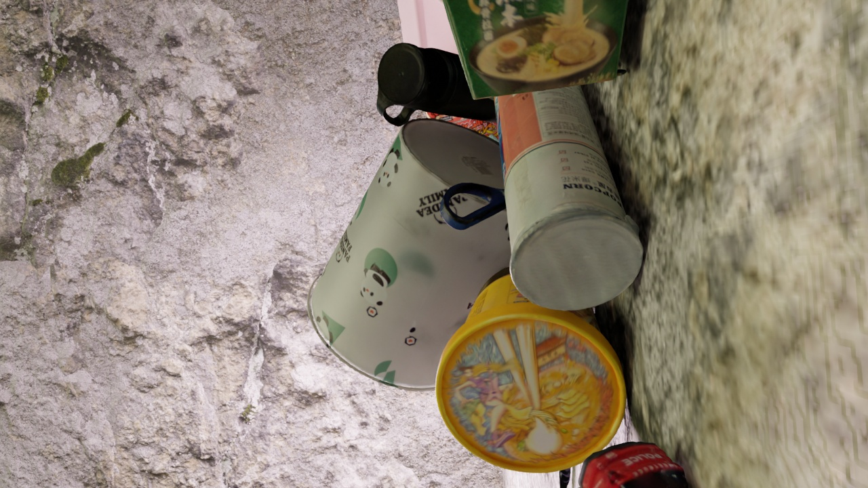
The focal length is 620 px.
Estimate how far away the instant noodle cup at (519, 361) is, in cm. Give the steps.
Edges: (447, 342), (616, 432)
Actual span: about 13.5 cm
Span in the image = sqrt((616 - 447)^2 + (432 - 342)^2) = 191 px
Distance from the camera = focal length * actual span / span in the image = 620 * 13.5 / 191 = 43.8 cm
